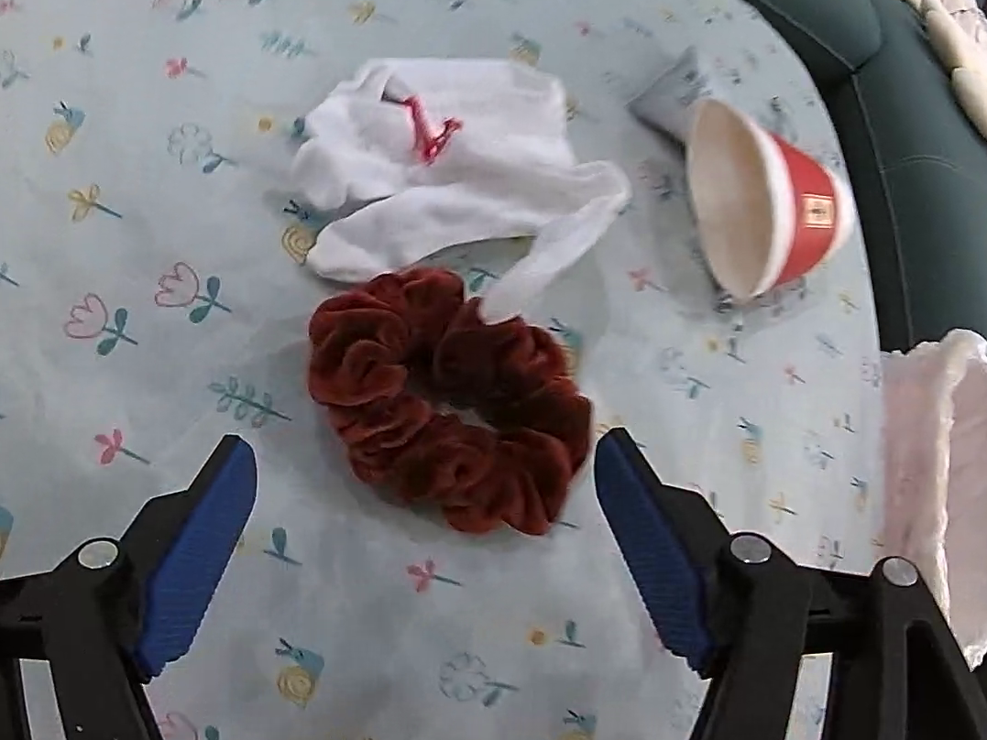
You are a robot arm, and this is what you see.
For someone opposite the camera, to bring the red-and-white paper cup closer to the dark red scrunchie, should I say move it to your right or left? Right.
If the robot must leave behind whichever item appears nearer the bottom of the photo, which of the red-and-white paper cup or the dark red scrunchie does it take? The red-and-white paper cup.
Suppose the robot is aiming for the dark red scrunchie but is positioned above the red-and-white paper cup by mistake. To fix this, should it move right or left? Left.
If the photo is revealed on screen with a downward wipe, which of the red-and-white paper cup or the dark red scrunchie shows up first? The red-and-white paper cup.
